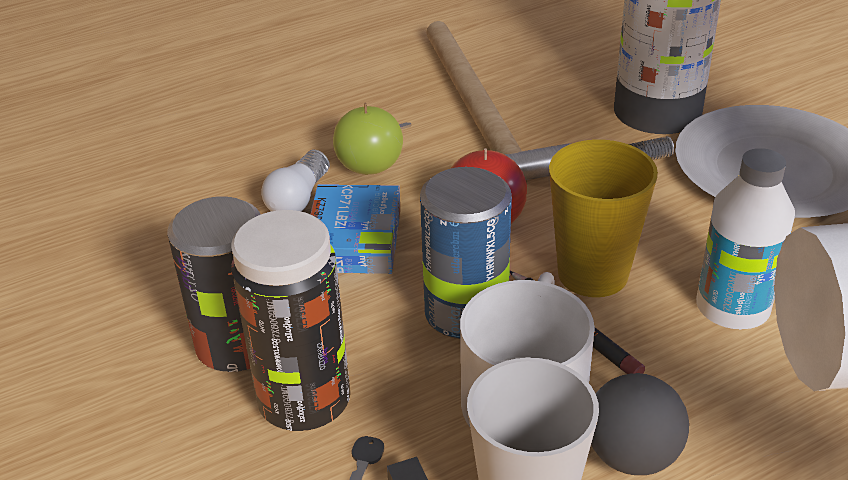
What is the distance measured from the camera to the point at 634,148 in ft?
2.650

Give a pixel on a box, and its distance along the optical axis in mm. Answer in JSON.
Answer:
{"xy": [360, 225], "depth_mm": 870}

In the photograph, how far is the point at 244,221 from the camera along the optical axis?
723 mm

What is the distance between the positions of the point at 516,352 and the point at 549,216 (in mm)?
182

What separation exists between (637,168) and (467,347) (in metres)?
0.227

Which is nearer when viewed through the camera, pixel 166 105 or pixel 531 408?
pixel 531 408

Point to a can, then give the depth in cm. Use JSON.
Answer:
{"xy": [211, 278], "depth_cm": 71.4}

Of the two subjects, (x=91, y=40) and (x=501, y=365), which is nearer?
(x=501, y=365)

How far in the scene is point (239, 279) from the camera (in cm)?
65.6

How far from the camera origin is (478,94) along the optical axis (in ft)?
3.385

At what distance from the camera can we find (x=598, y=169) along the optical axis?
830 mm

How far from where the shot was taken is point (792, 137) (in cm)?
99.1

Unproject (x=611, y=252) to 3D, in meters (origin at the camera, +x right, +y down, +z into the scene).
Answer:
(0.144, 0.010, 0.795)

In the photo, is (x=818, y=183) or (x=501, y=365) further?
(x=818, y=183)

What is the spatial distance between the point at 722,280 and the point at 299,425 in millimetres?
331

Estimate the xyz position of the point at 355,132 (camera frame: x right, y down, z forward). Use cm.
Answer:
(-6.2, -9.7, 93.4)

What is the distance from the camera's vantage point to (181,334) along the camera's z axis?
81.2cm

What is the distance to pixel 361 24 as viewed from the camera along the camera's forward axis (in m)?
1.211

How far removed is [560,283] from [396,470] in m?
0.246
